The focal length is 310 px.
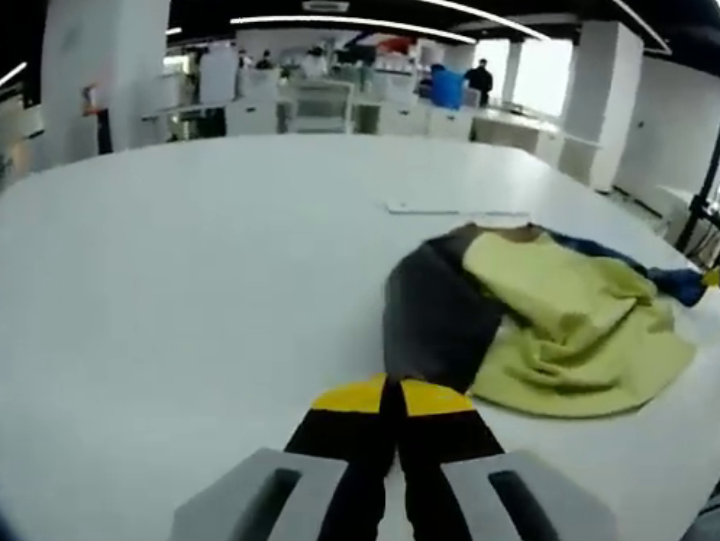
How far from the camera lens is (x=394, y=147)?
0.851m

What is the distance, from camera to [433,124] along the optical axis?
2179 millimetres

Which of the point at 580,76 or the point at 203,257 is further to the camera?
the point at 580,76

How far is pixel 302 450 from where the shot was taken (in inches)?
2.81

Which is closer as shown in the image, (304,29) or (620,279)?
(620,279)

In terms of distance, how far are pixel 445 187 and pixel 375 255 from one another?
0.304 metres

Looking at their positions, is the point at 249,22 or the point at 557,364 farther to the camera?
the point at 249,22

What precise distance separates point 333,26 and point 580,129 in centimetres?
508.9

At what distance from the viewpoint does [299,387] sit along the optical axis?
0.230 m

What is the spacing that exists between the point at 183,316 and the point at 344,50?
629.2cm

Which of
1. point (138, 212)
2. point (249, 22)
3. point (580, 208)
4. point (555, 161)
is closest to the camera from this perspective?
point (138, 212)

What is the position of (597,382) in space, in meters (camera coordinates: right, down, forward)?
(0.219, 0.111, 0.212)

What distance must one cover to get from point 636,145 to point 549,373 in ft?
16.494

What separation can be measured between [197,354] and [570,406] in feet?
1.081

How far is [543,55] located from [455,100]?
353.1 centimetres

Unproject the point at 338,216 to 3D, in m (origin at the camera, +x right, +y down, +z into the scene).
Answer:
(-0.034, -0.081, 0.465)

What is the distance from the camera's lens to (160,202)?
0.487m

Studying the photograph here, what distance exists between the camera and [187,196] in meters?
0.510

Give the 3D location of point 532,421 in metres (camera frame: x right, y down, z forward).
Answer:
(0.134, 0.125, 0.198)

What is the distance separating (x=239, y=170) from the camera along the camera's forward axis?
0.631 meters

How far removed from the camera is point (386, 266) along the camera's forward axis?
369 mm

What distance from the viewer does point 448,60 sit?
17.790 ft

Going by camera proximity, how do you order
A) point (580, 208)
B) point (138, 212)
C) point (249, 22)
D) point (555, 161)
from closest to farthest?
1. point (138, 212)
2. point (580, 208)
3. point (555, 161)
4. point (249, 22)
